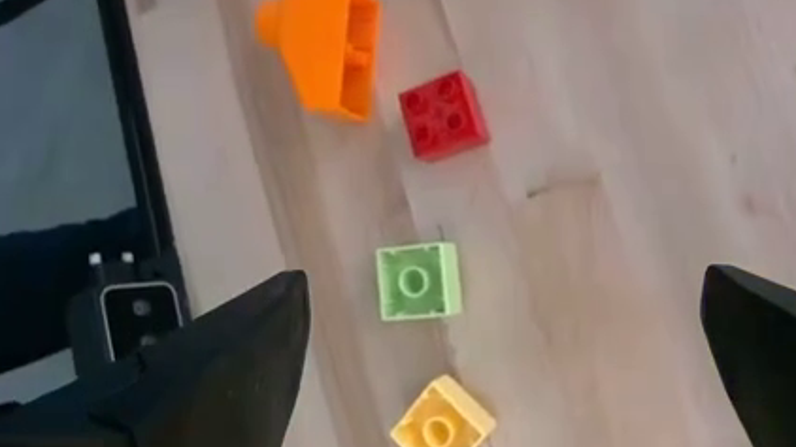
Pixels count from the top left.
Query: Which way would a fan aimed from the orange wedge-shaped block at x=317, y=21 at the yellow square brick at x=447, y=425 push the air, right or left as seen by the camera?
Result: right
Query: Would shifting the orange wedge-shaped block at x=317, y=21 to the right, in the camera's view, reduce its clearance from the small red square brick at x=442, y=114?
Result: yes
Query: Ranked by vertical place in the image, with rank 1 nearest the top edge, which of the orange wedge-shaped block at x=317, y=21 or the small red square brick at x=442, y=114 has the higher-numbered rank?
Result: the small red square brick
Query: Looking from the bottom of the picture upward, is the small red square brick at x=442, y=114 seen earlier than the yellow square brick at x=447, y=425?
Result: no
